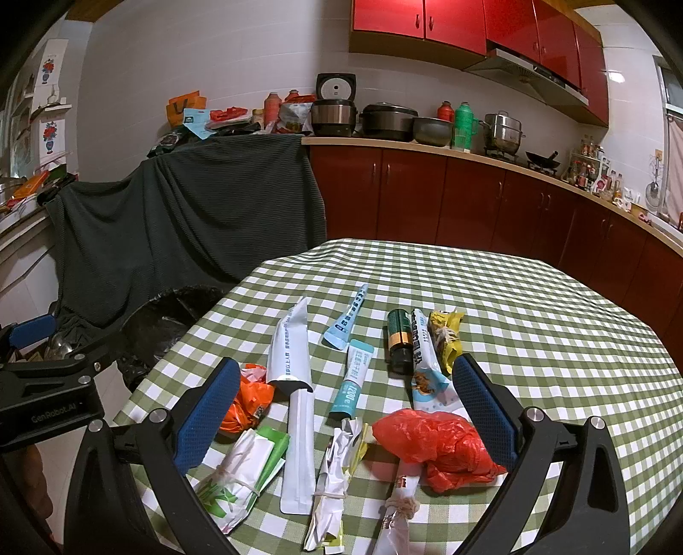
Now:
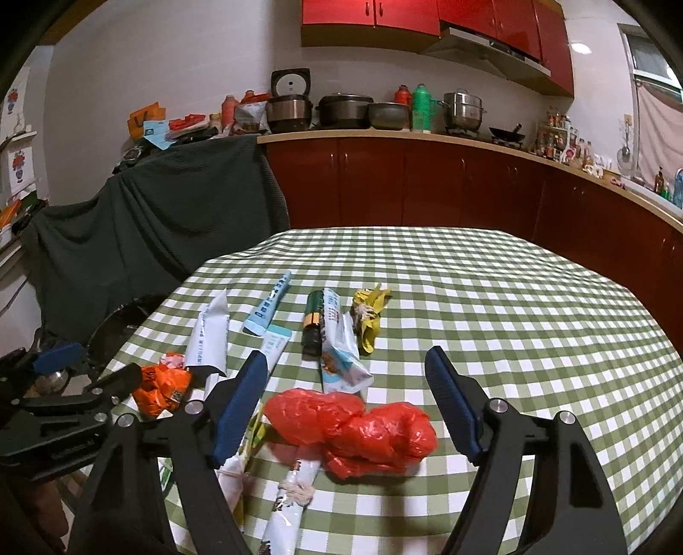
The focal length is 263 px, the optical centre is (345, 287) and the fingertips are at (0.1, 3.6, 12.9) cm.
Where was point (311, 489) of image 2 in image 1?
[417, 504]
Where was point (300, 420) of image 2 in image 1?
[424, 440]
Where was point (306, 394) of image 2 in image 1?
[417, 414]
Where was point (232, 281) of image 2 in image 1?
[299, 287]
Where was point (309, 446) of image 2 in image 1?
[418, 463]
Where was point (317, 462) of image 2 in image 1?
[417, 478]
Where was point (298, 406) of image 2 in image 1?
[420, 427]
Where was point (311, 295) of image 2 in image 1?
[394, 313]
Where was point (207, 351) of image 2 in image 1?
[294, 365]
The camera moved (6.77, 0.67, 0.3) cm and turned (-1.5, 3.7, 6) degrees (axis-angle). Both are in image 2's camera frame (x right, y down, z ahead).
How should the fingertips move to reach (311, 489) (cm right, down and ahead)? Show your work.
In image 1: (417, 504)
Lens distortion: too large to triangulate
Depth ≈ 11.4 cm
Right of the camera ≈ -1.9 cm
Down from the camera ≈ 11.4 cm
Offset = (right, down, depth) - fingertips = (-1.9, 11.4, 11.4) - (0.1, 3.6, 12.9) = (-2.0, 7.8, -1.5) cm
Between the fingers? no
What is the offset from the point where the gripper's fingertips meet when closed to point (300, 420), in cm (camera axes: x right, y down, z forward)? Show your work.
In image 1: (424, 440)
Lens distortion: too large to triangulate
Depth ≈ 12.6 cm
Right of the camera ≈ -2.4 cm
Down from the camera ≈ 7.1 cm
Offset = (right, down, depth) - fingertips = (-2.4, 7.1, 12.6) - (0.1, 3.6, 12.9) = (-2.5, 3.5, -0.3) cm
Between the fingers? no
